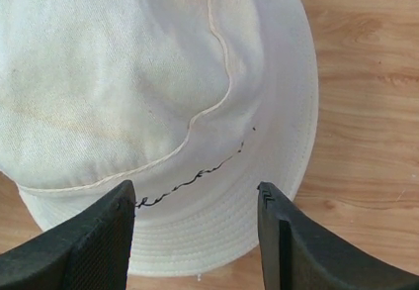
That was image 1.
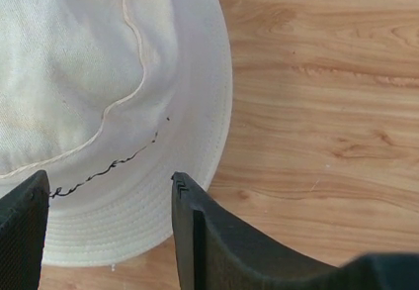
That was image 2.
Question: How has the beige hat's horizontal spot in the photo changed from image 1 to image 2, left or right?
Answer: left

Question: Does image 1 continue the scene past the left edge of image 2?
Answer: yes

